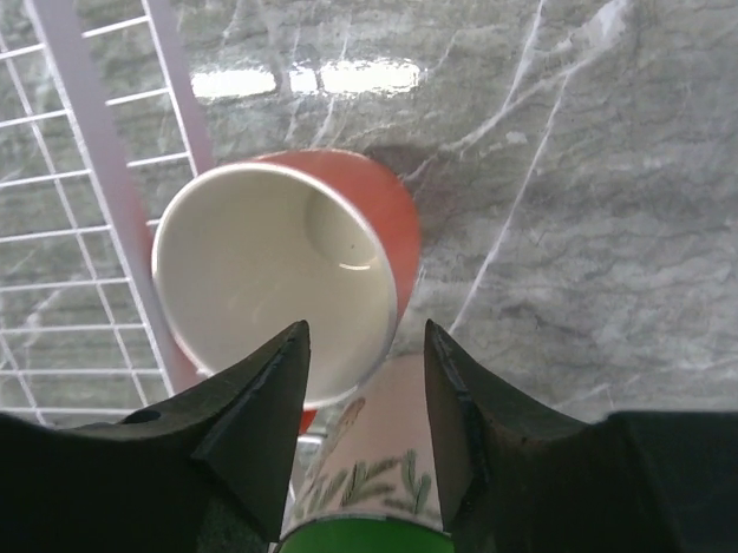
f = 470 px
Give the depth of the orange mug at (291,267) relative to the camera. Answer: Approximately 0.213 m.
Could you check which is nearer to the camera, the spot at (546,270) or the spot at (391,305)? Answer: The spot at (391,305).
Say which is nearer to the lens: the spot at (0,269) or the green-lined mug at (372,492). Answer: The green-lined mug at (372,492).
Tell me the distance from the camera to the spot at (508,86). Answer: Approximately 0.198 m.
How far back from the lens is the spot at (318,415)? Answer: Approximately 0.289 m.
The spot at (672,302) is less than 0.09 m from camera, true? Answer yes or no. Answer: No.
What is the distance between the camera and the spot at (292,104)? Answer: Approximately 0.225 m.
